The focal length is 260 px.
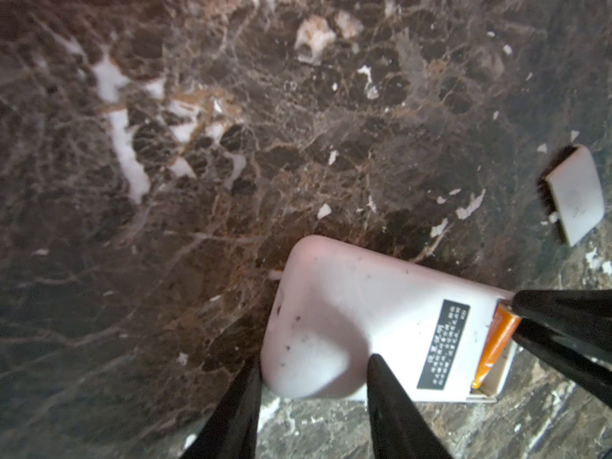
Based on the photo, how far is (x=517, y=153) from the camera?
13.2cm

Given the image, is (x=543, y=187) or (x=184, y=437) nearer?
(x=184, y=437)

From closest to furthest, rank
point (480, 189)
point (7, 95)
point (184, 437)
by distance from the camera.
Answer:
point (7, 95), point (184, 437), point (480, 189)

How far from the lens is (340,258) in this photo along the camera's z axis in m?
0.09

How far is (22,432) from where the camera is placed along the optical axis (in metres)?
0.08

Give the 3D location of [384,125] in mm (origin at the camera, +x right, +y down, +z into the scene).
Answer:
(33, -41, 105)

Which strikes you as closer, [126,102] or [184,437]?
[126,102]

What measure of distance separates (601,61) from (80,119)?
25.6cm

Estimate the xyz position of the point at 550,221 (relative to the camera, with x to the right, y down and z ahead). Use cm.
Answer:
(14.5, -0.4, 14.8)

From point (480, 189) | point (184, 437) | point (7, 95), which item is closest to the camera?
point (7, 95)

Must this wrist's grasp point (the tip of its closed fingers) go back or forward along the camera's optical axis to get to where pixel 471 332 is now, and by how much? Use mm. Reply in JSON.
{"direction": "forward", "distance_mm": 18}

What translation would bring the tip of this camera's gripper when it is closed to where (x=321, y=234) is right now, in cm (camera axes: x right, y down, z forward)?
(0.5, -4.7, 0.8)

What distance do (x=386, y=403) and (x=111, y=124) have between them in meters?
0.11

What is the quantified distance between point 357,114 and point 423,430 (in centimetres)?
9.6

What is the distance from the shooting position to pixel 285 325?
86mm

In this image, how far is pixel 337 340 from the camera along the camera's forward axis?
91 mm

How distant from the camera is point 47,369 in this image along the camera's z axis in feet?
0.27

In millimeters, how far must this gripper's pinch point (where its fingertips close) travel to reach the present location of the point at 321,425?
40

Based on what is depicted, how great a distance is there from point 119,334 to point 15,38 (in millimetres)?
83

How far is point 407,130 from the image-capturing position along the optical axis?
10.9cm

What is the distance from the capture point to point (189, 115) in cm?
8.3

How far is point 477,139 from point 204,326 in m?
0.14

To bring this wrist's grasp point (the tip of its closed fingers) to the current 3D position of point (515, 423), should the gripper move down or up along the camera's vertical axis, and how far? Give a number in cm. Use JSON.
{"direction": "down", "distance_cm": 6.9}

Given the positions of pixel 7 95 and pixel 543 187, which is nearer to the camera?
pixel 7 95

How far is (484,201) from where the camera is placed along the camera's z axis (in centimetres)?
13.0

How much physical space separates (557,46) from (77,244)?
9.02 inches

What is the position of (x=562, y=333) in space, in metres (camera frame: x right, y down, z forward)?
(0.106, 0.040, 0.105)
